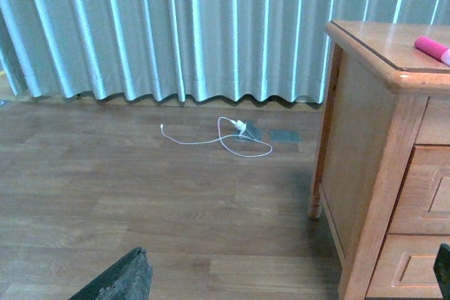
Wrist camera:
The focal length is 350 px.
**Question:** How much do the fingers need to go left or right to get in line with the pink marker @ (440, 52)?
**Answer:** Roughly 220 mm right for the pink marker @ (440, 52).

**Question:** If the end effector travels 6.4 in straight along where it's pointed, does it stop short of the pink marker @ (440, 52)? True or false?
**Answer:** true

